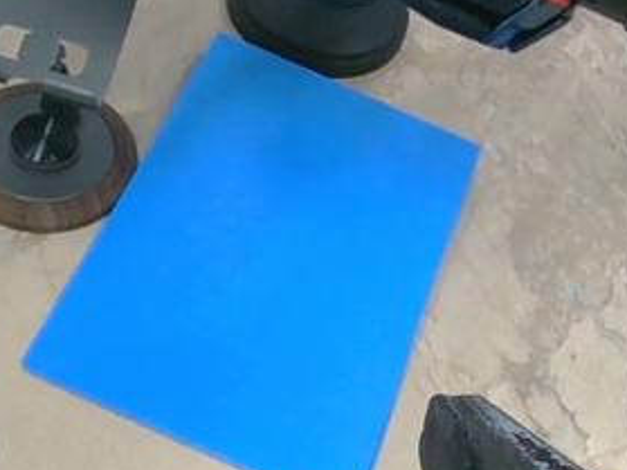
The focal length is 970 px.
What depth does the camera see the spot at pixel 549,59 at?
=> 62.8cm.
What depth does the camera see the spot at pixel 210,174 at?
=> 49.9cm.
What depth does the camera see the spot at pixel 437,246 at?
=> 51.0cm.
